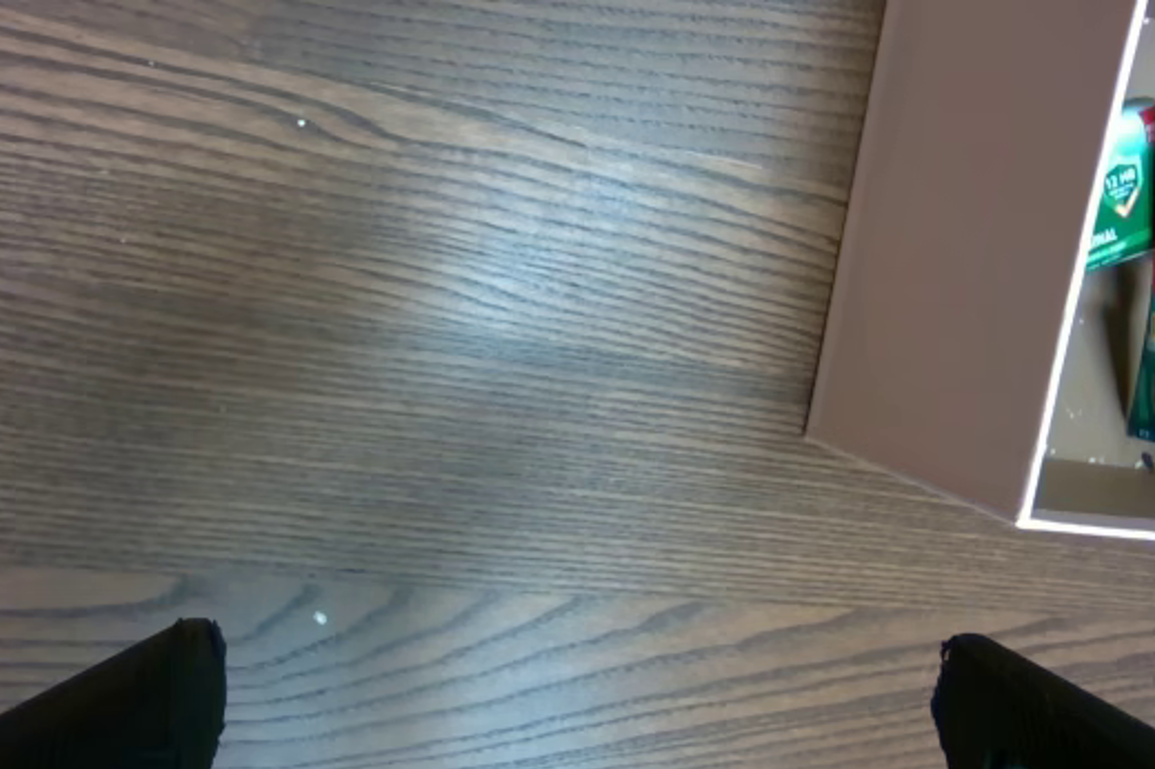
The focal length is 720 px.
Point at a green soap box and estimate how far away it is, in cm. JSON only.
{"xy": [1125, 232], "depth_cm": 26.4}
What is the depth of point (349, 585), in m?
0.24
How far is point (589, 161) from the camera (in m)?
0.24
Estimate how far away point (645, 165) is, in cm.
24.6
